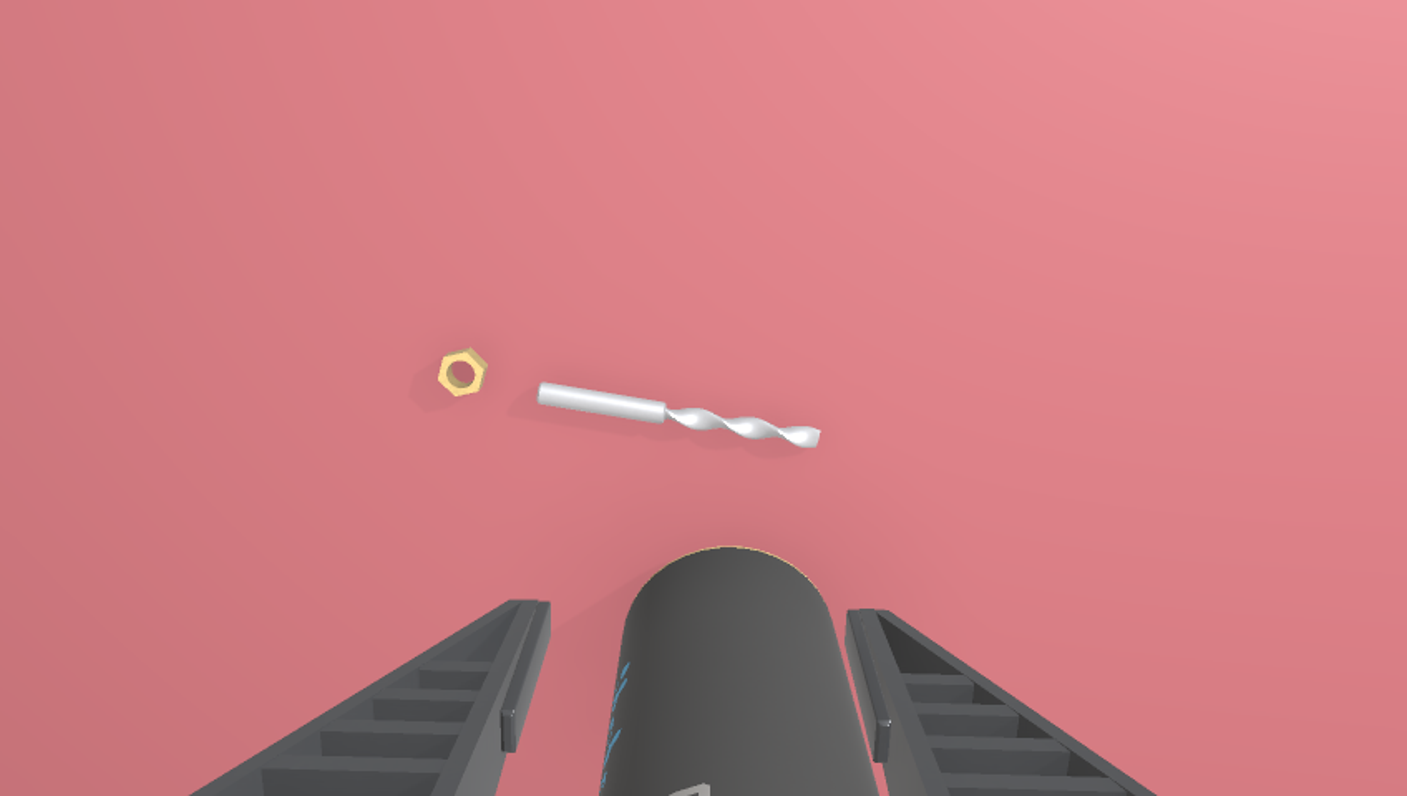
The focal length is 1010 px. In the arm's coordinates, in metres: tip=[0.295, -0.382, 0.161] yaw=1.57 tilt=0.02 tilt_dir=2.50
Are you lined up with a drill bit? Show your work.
Drill bit: pixel (662, 413)
Where the gripper would land: (698, 361)
Offset right in the image ≈ -0.008 m
Offset up in the image ≈ -0.012 m
Image right, in the arm's axes = (cos(yaw), sin(yaw)) = (cos(1.57), sin(1.57)) = (0.001, 1.000)
Image up, in the arm's axes = (-sin(yaw), cos(yaw)) = (-1.000, 0.001)
Move = offset right × image right + offset up × image up = -0.008 × (0.001, 1.000) + (-0.012) × (-1.000, 0.001) = (0.012, -0.008) m
New position = tip + move = (0.295, -0.382) + (0.012, -0.008) = (0.307, -0.390) m
Length of the move = √(0.012² + (-0.008)²) = 0.014 m
Lined up (within 0.02 m)? 0.014 < 0.02, so yes
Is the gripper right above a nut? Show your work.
Nut: pixel (455, 383)
Where the gripper would land: (698, 361)
Offset right in the image ≈ -0.057 m
Offset up in the image ≈ -0.006 m
Image right, in the arm's axes = (cos(yaw), sin(yaw)) = (cos(1.57), sin(1.57)) = (0.001, 1.000)
Image up, in the arm's axes = (-sin(yaw), cos(yaw)) = (-1.000, 0.001)
Move = offset right × image right + offset up × image up = -0.057 × (0.001, 1.000) + (-0.006) × (-1.000, 0.001) = (0.006, -0.057) m
New position = tip + move = (0.295, -0.382) + (0.006, -0.057) = (0.301, -0.439) m
Length of the move = √(0.006² + (-0.057)²) = 0.057 m
Lined up (within 0.02 m)? 0.057 ≥ 0.02, so no
